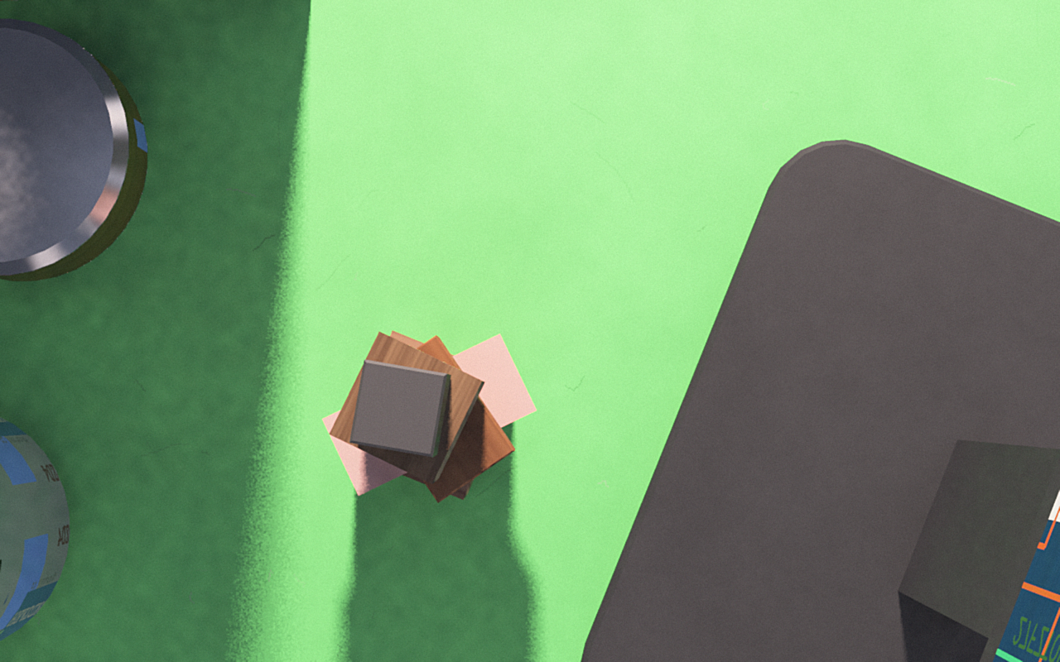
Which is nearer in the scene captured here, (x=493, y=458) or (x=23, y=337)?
(x=493, y=458)

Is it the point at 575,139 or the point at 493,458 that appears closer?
the point at 493,458

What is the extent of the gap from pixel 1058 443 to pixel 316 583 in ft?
0.843

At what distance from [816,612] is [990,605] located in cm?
10.5

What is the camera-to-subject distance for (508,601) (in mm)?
553

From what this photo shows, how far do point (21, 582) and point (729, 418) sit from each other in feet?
0.774

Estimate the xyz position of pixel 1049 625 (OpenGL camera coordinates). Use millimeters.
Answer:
(118, -67, -367)

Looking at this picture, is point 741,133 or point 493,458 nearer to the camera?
point 493,458

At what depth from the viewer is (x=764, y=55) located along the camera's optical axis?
1.841 ft

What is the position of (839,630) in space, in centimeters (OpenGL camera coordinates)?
(10.4, -10.1, -54.3)

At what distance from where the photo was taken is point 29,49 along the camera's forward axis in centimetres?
52.6

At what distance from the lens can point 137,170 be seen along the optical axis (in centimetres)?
54.3

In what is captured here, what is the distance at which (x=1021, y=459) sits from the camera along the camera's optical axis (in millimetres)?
469

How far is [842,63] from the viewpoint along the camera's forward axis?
56.1 cm

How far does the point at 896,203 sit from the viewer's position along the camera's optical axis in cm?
54.9

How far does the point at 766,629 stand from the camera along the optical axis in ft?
1.781

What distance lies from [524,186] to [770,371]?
10.6cm

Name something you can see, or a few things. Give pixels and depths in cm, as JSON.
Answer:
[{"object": "block", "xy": [400, 408], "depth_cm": 41.1}]
